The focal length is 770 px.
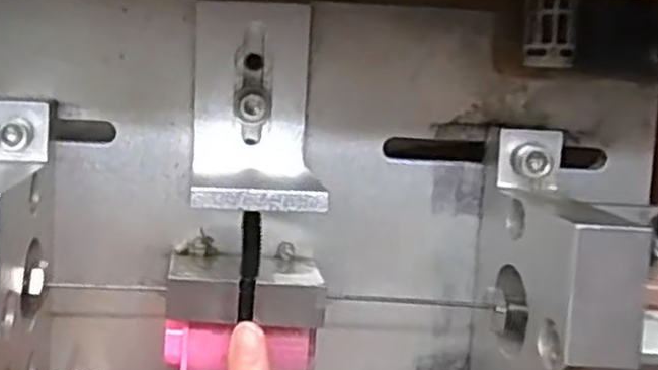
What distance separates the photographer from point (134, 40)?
0.250m

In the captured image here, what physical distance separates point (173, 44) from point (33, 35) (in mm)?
48

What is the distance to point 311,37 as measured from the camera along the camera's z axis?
0.256 m

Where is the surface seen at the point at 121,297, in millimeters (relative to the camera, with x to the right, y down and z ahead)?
(-71, 39, 261)

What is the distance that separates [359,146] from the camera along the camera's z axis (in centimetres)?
26.6

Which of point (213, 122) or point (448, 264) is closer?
point (213, 122)

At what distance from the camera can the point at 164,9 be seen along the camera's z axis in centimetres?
24.8

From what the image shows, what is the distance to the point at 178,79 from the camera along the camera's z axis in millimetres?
252

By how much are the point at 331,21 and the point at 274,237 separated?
7.6cm

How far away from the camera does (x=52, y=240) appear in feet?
0.839

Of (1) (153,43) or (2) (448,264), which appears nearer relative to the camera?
(1) (153,43)

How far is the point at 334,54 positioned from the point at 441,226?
0.231 ft

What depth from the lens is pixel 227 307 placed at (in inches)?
9.36

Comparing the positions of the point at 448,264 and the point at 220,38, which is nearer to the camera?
the point at 220,38

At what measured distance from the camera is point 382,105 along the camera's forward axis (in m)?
0.266

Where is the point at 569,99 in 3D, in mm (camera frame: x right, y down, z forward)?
(80, -30, 275)

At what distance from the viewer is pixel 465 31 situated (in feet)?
0.875

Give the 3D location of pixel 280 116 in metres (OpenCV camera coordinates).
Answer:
(-0.016, -0.023, 0.255)

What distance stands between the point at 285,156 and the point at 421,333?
0.080 meters

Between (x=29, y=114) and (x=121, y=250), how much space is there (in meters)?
0.057

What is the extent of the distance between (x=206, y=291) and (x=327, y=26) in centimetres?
9.6
